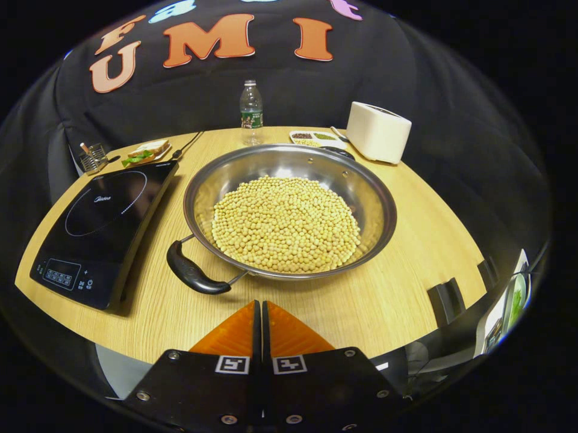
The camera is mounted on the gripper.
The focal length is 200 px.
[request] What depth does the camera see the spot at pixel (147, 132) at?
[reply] The camera's distance to the spot at pixel (147, 132) comes out to 0.59 m.
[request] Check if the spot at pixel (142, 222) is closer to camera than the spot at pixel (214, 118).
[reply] Yes.
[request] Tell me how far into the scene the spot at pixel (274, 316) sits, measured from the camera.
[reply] Looking through the camera, the spot at pixel (274, 316) is about 0.12 m away.
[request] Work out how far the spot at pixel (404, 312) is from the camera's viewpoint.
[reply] The camera sees the spot at pixel (404, 312) at a depth of 0.17 m.
